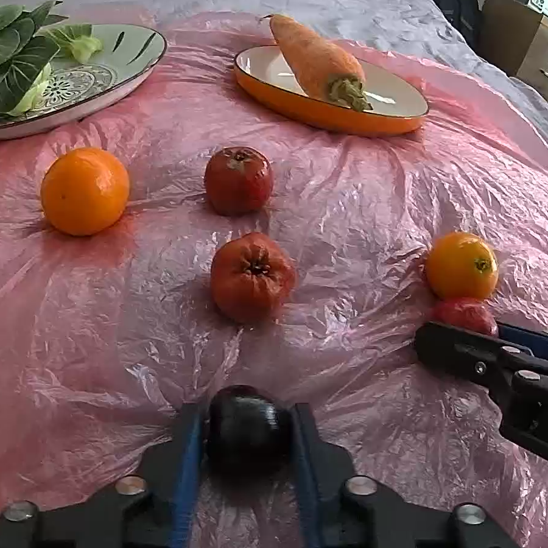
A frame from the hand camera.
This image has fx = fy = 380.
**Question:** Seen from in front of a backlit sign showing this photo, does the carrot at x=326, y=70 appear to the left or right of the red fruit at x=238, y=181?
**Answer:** right

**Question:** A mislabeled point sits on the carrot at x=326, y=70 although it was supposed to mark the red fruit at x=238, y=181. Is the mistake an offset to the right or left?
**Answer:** right

